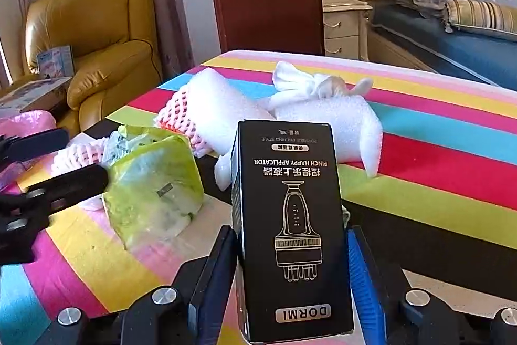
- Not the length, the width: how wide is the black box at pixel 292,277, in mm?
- Looks like 39 mm.
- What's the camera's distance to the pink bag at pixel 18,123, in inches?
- The camera is 18 in from the pink bag at pixel 18,123.
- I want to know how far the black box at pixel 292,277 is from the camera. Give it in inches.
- 4 in or so.
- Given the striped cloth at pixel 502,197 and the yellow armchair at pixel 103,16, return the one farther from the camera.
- The more distant is the yellow armchair.
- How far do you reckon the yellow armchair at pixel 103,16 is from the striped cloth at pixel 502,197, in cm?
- About 169 cm, straight-line.
